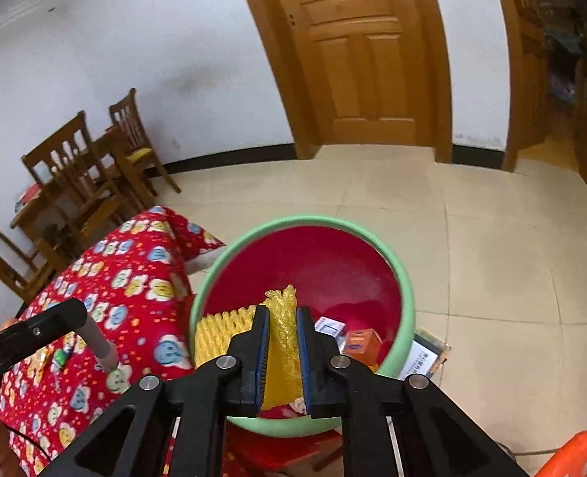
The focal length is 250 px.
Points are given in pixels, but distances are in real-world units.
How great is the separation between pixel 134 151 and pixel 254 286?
1.789m

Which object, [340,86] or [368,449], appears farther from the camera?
[340,86]

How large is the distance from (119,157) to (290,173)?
1.078 m

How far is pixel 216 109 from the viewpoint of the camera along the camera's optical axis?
5.196 feet

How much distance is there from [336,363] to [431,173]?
4.625 feet

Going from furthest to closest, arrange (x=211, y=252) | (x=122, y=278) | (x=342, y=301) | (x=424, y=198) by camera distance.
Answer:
1. (x=424, y=198)
2. (x=211, y=252)
3. (x=342, y=301)
4. (x=122, y=278)

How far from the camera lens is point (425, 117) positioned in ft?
4.216

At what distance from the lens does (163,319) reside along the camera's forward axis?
22.1 centimetres

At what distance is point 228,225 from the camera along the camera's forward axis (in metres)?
1.332

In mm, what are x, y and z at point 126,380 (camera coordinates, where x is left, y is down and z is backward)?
(158, 134, -173)

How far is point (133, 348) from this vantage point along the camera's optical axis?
0.652 feet

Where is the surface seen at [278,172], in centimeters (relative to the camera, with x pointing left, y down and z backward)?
(9.8, -43.1, -160.7)

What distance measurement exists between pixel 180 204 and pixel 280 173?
2.491 feet

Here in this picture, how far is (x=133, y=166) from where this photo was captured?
138.7 centimetres

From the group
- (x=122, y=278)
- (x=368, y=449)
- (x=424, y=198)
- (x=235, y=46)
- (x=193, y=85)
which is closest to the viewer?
(x=368, y=449)

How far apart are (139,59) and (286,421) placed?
2.351 metres

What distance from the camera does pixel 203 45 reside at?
1208 mm

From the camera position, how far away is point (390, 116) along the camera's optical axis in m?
1.387

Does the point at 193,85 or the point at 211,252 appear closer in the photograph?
the point at 211,252

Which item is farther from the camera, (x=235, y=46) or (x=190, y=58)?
(x=190, y=58)

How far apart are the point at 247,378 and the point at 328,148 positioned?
1765 mm

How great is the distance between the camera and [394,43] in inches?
40.64

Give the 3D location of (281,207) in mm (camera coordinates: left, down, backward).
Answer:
(65, -165, -1320)
